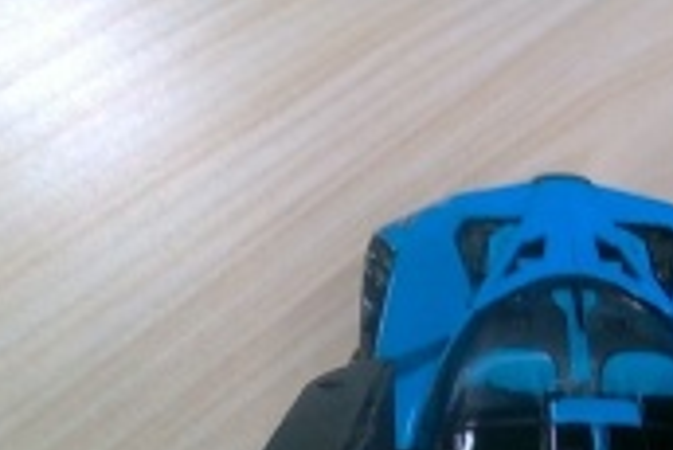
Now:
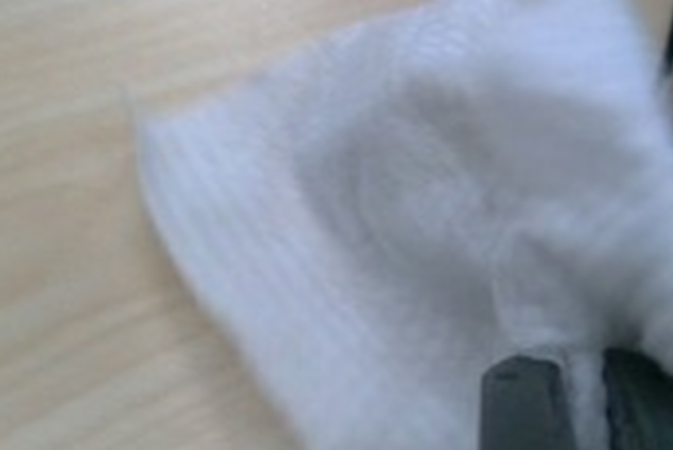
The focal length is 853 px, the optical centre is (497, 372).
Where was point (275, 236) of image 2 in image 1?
out of view
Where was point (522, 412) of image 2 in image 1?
out of view
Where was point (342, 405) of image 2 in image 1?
out of view
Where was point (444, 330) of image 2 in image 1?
out of view
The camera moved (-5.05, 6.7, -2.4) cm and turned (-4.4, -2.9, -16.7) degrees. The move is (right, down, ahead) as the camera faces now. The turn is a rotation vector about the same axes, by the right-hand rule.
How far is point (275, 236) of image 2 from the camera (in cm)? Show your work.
In image 1: out of view, so can't triangulate
Depth by eye ≈ 10.8 cm
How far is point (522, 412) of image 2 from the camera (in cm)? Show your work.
In image 1: out of view, so can't triangulate
Depth by eye ≈ 8.0 cm
